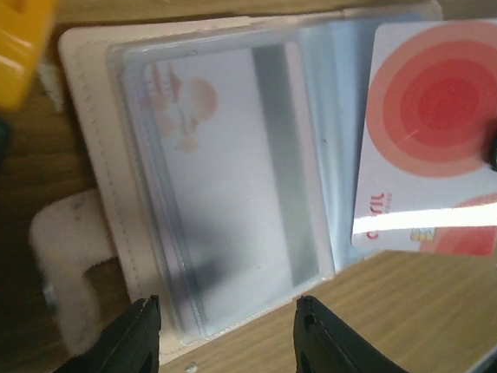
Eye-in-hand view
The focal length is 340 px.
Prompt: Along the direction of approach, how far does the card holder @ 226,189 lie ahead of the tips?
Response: 3.4 cm

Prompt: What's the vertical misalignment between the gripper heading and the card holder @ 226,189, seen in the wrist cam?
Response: 2.5 cm up

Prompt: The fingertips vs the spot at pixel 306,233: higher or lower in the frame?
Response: lower

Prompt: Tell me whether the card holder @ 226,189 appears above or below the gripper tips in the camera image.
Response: above

